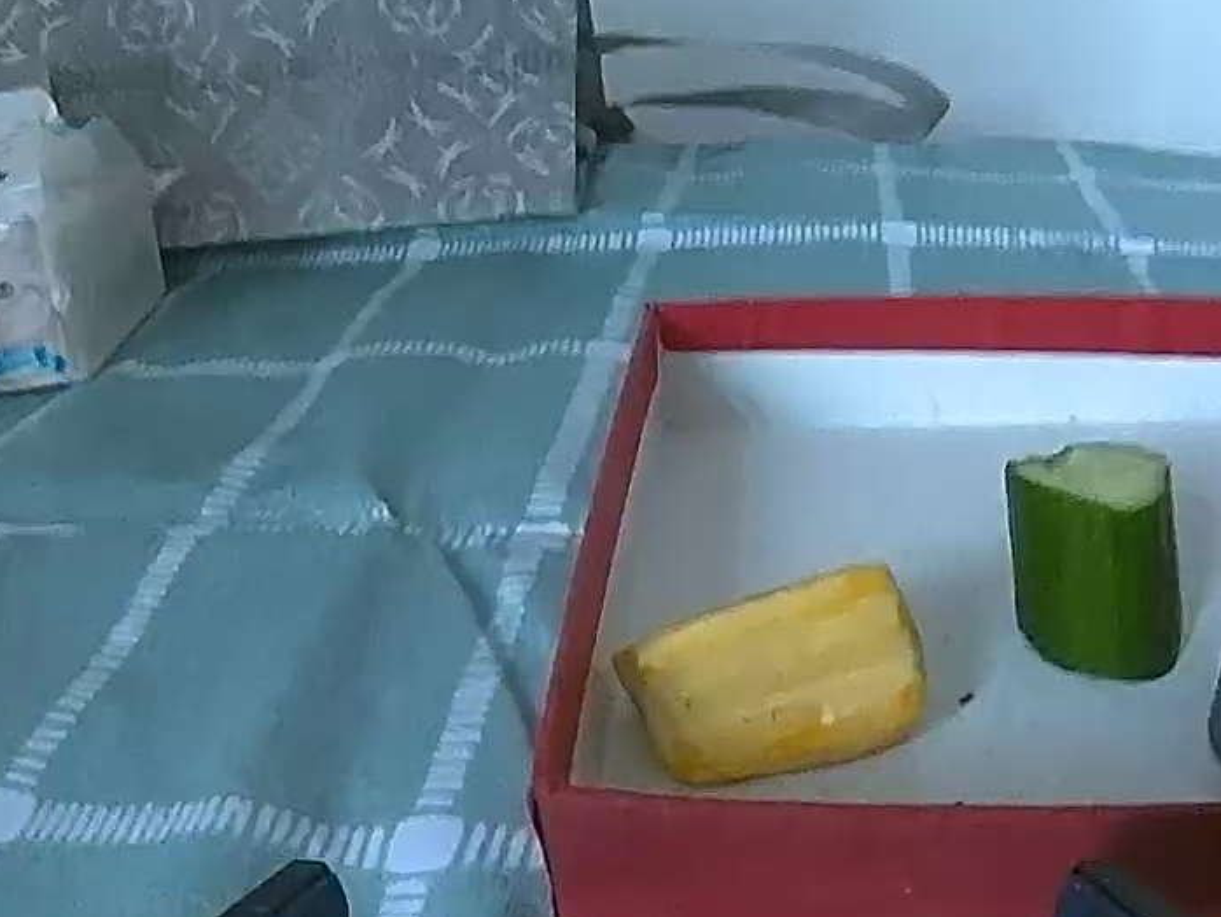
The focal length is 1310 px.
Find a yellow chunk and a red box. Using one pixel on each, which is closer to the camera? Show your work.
Yellow chunk: at (789, 676), depth: about 21.6 cm
Red box: at (770, 867), depth: about 17.7 cm
Depths: 17.7 < 21.6
Closer: red box
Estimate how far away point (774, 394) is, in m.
0.336
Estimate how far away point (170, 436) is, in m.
0.358
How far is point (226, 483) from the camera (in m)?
0.330
